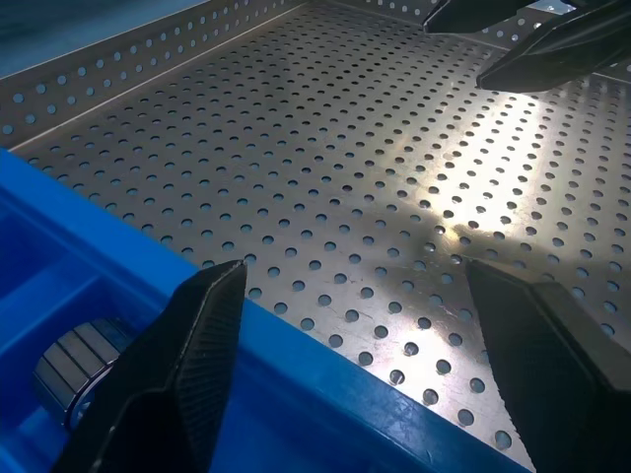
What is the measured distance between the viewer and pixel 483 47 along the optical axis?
389 mm

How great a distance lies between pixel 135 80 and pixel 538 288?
1.093ft

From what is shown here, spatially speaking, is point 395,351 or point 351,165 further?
point 351,165

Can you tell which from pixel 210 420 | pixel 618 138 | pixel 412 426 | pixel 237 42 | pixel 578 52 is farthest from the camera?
pixel 237 42

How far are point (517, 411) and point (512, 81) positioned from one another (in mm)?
140

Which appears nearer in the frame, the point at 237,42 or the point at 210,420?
the point at 210,420

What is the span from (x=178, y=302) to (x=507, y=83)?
16.2cm

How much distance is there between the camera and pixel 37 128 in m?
0.263

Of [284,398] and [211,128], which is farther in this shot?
[211,128]

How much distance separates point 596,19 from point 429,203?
114 millimetres

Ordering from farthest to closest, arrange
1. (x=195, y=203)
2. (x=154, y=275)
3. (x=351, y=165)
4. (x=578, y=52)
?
(x=351, y=165), (x=195, y=203), (x=578, y=52), (x=154, y=275)

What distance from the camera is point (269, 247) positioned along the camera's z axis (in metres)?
0.205

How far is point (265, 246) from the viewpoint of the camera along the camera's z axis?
20.5 cm

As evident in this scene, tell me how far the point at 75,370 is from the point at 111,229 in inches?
1.83

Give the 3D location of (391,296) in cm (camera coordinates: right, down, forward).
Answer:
(3.7, 2.8, 18.8)

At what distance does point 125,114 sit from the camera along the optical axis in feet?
0.943

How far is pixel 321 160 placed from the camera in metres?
0.258

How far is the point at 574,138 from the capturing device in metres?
0.290

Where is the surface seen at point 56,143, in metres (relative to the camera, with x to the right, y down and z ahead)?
(-0.178, -0.066, 0.263)

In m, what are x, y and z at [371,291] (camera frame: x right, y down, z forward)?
(0.027, 0.026, 0.190)

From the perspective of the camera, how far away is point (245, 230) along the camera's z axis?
0.707 feet

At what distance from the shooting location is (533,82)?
0.162 m

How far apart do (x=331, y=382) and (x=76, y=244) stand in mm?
102
